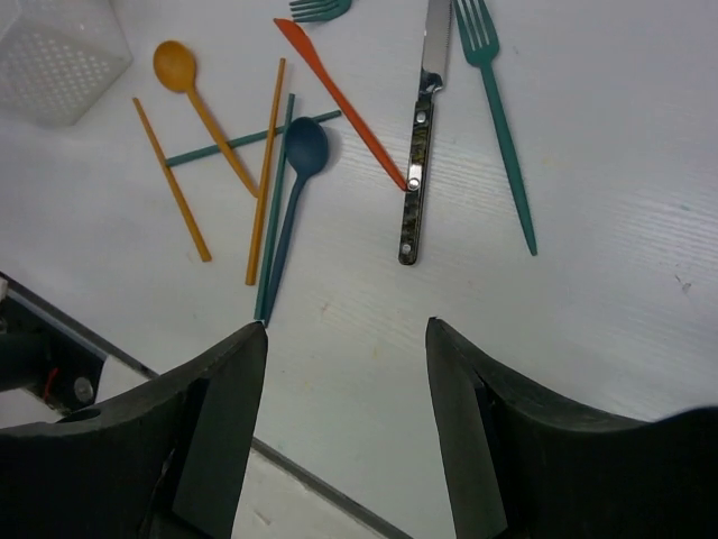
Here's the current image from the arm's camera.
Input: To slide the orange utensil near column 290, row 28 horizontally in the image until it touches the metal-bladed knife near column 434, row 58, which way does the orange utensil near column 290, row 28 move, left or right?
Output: Right
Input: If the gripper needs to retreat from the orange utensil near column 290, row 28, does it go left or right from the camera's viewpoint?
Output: Right
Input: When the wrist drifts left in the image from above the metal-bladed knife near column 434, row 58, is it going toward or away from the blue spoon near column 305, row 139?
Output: Toward
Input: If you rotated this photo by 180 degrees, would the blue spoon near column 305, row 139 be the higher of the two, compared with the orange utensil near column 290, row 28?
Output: Yes
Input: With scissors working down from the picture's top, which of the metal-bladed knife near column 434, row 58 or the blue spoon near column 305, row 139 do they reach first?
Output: The metal-bladed knife
